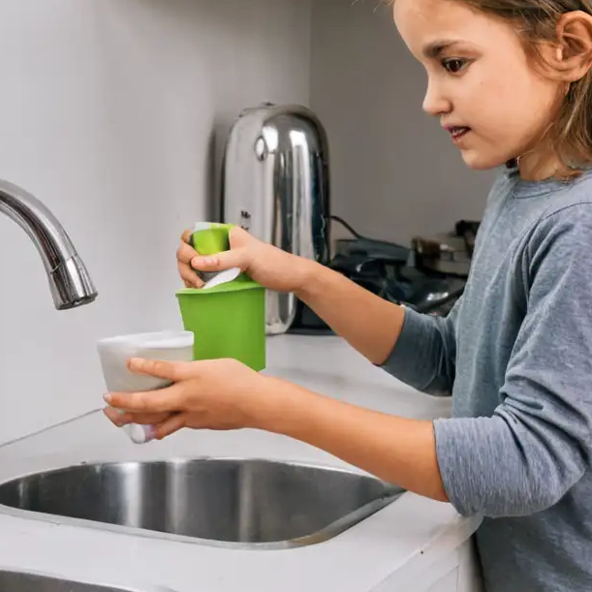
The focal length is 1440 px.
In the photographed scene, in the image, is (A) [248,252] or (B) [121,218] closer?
(A) [248,252]

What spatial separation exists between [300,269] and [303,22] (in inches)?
37.3

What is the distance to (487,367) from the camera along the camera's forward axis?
4.11 ft

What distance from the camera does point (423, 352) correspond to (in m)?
1.46

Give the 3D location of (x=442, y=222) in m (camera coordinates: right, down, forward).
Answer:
(0.23, -0.12, 2.29)

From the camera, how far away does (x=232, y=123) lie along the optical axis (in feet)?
6.48

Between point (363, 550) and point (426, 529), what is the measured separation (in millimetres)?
82

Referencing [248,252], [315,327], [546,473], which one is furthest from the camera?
[315,327]

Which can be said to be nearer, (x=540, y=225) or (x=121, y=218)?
(x=540, y=225)

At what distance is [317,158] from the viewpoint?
6.45 ft

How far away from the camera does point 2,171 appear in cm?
147

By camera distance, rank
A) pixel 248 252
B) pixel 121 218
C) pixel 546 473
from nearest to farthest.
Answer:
pixel 546 473 → pixel 248 252 → pixel 121 218

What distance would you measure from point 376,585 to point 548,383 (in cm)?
20

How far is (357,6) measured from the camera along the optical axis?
2280 mm

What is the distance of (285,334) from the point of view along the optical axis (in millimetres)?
2063

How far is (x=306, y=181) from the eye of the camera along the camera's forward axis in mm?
1945

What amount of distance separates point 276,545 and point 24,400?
0.47 meters

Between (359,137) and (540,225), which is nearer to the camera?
(540,225)

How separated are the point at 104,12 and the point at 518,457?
80 cm

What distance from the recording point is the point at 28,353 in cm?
152

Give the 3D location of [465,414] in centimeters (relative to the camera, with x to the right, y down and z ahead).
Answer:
(15, 10, 127)

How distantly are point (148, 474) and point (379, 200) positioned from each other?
958 mm

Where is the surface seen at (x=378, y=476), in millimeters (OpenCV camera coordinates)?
(67, 146, 1160)
